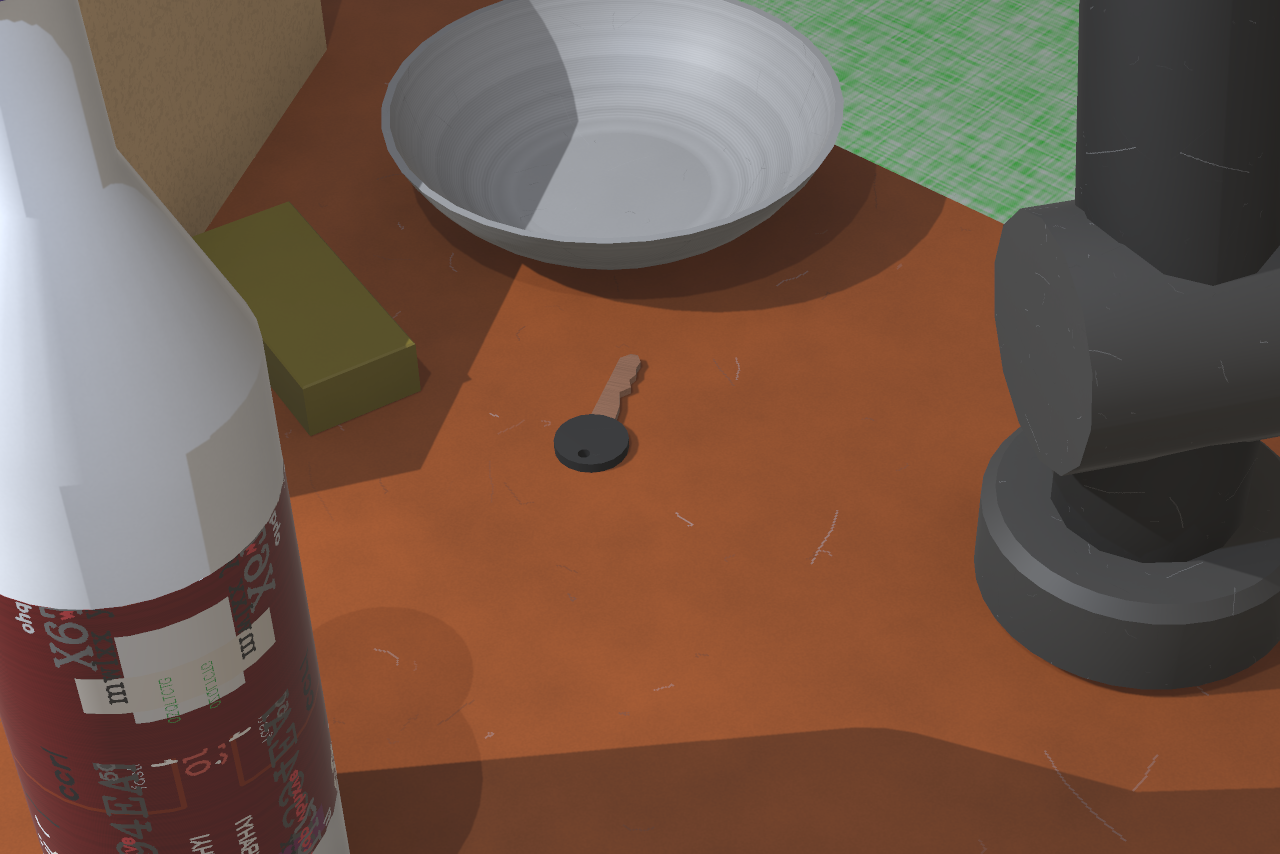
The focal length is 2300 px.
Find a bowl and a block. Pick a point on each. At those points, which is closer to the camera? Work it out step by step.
Bowl: pixel (612, 125), depth: about 87.5 cm
Block: pixel (313, 319), depth: about 76.4 cm
Comparison: 76.4 < 87.5
Closer: block
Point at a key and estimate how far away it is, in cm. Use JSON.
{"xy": [599, 428], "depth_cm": 74.7}
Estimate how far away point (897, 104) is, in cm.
231.9
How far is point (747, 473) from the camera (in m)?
0.735
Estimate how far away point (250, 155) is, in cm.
86.8
